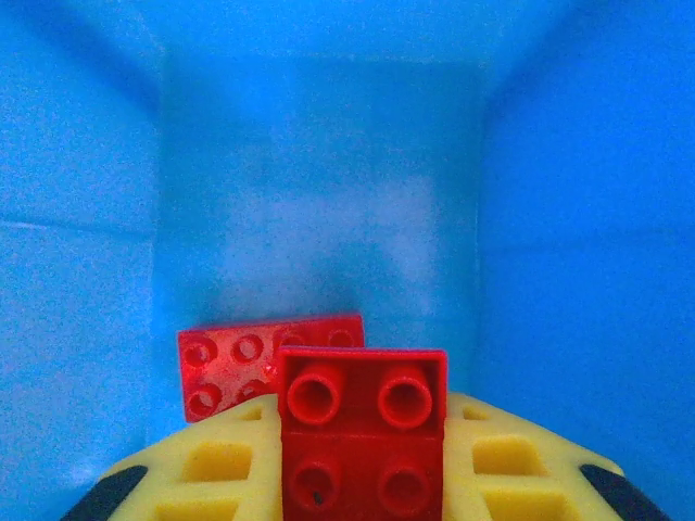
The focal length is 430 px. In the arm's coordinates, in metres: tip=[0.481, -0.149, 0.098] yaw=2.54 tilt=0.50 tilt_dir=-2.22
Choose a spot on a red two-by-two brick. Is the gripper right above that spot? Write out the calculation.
Red two-by-two brick: pixel (363, 413)
Going straight down, the gripper lands at: (358, 421)
Error right in the image ≈ 0.000 m
Error up in the image ≈ 0.006 m
Image right, in the arm's axes = (cos(yaw), sin(yaw)) = (cos(2.54), sin(2.54)) = (-0.824, 0.566)
Image up, in the arm's axes = (-sin(yaw), cos(yaw)) = (-0.566, -0.824)
Move = error right × image right + error up × image up = 0.000 × (-0.824, 0.566) + 0.006 × (-0.566, -0.824) = (-0.003, -0.005) m
Goal = tip + move = (0.481, -0.149) + (-0.003, -0.005) = (0.478, -0.154) m
Length of the move = √((-0.003)² + (-0.005)²) = 0.006 m
Lined up (within 0.02 m)? 0.006 < 0.02, so yes
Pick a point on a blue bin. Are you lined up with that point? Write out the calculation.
Blue bin: pixel (462, 173)
Going straight down, the gripper lands at: (358, 421)
Error right in the image ≈ 0.042 m
Error up in the image ≈ 0.073 m
Image right, in the arm's axes = (cos(yaw), sin(yaw)) = (cos(2.54), sin(2.54)) = (-0.824, 0.566)
Image up, in the arm's axes = (-sin(yaw), cos(yaw)) = (-0.566, -0.824)
Move = error right × image right + error up × image up = 0.042 × (-0.824, 0.566) + 0.073 × (-0.566, -0.824) = (-0.076, -0.036) m
Goal = tip + move = (0.481, -0.149) + (-0.076, -0.036) = (0.405, -0.185) m
Length of the move = √((-0.076)² + (-0.036)²) = 0.084 m
Lined up (within 0.02 m)? 0.084 ≥ 0.02, so no
